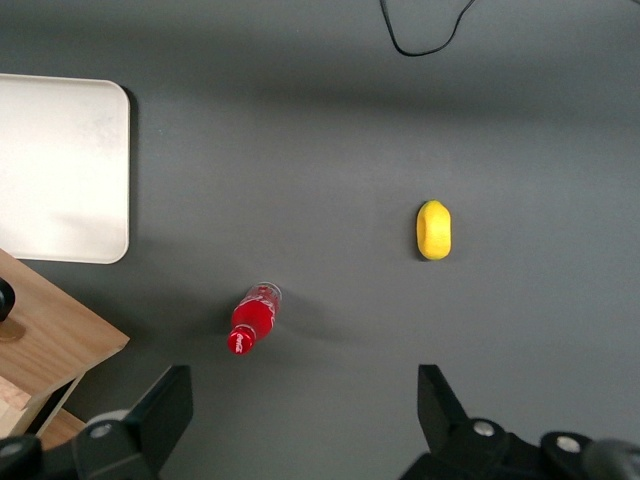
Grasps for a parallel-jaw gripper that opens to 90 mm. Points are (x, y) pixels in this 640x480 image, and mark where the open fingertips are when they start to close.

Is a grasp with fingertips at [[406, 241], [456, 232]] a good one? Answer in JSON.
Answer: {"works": true}

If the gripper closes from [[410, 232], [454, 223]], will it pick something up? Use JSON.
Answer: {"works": true}

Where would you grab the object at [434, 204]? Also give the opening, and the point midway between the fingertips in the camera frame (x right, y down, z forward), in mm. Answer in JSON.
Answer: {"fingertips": [[410, 235], [454, 222]], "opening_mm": 68, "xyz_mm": [159, -17, 570]}

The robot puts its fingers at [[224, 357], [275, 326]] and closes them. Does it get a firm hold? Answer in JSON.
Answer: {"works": true}

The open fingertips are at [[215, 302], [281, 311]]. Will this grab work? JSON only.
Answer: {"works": false, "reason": "misses"}

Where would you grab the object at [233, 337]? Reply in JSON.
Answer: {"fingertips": [[212, 322], [278, 333]]}

